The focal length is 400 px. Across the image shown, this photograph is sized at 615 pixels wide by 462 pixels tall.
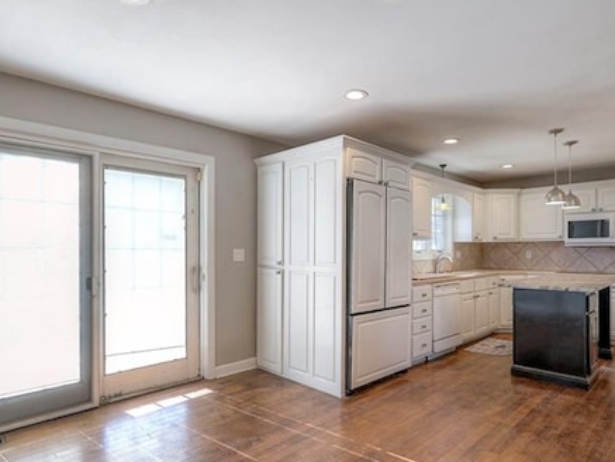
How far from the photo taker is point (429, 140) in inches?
171

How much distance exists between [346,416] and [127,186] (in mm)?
2715

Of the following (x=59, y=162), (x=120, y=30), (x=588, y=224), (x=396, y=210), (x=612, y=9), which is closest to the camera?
(x=612, y=9)

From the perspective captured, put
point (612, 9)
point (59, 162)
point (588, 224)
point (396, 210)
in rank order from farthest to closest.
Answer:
point (588, 224) > point (396, 210) > point (59, 162) > point (612, 9)

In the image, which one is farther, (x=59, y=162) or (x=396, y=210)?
(x=396, y=210)

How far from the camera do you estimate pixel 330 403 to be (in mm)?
3352

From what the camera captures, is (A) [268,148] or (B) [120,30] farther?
(A) [268,148]

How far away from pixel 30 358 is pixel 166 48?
246 centimetres

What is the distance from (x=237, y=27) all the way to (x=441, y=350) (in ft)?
13.4

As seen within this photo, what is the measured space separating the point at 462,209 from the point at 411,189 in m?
2.34

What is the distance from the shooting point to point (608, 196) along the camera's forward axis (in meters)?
5.19

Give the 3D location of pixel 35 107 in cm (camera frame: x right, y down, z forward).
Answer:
(-196, -89, 315)

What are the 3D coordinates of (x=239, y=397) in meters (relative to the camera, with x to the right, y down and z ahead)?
(-0.58, 1.47, 3.52)

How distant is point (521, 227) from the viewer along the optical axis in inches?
241

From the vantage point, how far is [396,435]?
8.80 ft

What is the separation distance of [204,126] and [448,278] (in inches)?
135

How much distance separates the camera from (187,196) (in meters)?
4.04

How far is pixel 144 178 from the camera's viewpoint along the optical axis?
12.5 feet

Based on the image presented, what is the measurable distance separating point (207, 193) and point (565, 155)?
437 centimetres

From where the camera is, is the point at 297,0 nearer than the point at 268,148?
Yes

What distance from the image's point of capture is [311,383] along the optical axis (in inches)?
148

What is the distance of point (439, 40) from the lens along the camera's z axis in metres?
2.26

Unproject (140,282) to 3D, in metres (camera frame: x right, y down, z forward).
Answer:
(-1.49, 0.47, 3.75)
